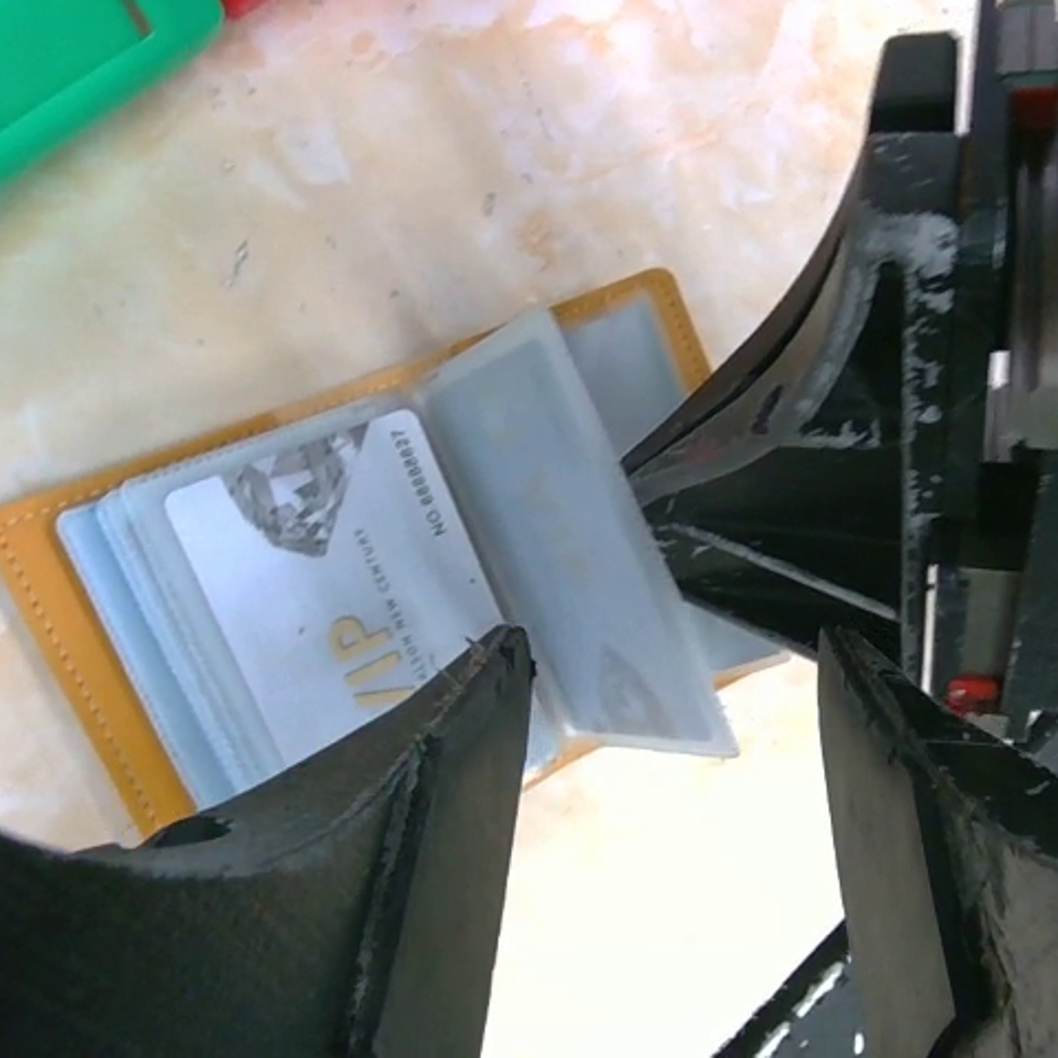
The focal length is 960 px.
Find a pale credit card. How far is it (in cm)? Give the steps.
Pixel: (322, 538)
Edge pixels: (220, 632), (461, 518)
Apparent span = sqrt((461 - 220)^2 + (632 - 518)^2) = 267 px
True span: about 5.4 cm
Distance from the camera = focal length * true span / apparent span = 960 * 5.4 / 267 = 19.4 cm
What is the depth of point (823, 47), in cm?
29.6
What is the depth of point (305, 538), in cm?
19.6
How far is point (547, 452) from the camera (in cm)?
18.9
